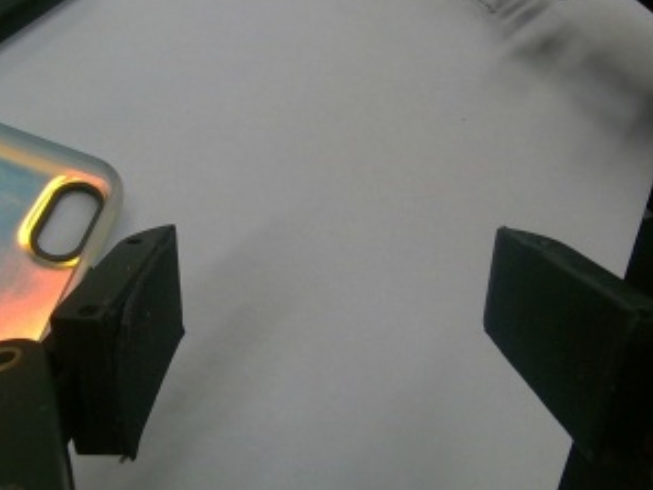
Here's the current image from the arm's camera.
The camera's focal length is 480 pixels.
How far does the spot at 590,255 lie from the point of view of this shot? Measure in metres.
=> 0.255 meters.
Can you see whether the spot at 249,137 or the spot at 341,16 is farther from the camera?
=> The spot at 341,16.
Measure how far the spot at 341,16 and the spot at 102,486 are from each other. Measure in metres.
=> 0.254 meters.
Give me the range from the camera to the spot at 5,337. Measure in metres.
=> 0.121 meters.
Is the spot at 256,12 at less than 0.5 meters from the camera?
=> Yes.
